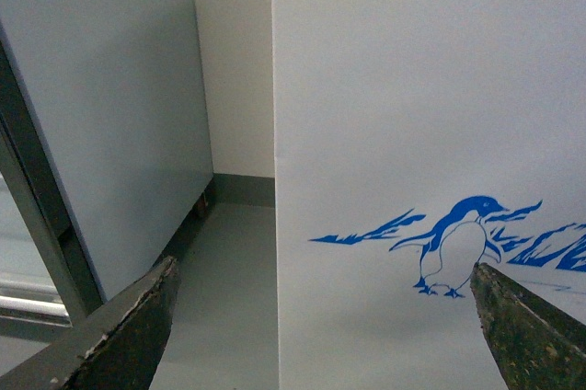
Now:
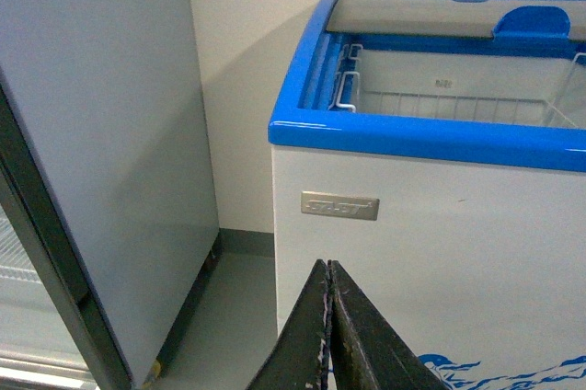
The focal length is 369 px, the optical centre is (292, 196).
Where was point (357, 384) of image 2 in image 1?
on the gripper
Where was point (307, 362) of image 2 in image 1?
on the gripper
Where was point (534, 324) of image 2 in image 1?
hidden
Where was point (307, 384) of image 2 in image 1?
on the gripper
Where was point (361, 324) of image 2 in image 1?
on the gripper
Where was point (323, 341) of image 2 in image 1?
on the gripper
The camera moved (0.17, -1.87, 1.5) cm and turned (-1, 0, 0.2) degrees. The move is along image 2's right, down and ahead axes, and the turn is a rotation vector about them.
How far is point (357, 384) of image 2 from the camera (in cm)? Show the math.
Same point in image 1: it moves with the camera, so can't triangulate
Estimated depth ≈ 7.0 cm
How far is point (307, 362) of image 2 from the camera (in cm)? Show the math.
Same point in image 1: it moves with the camera, so can't triangulate
Estimated depth ≈ 6.4 cm
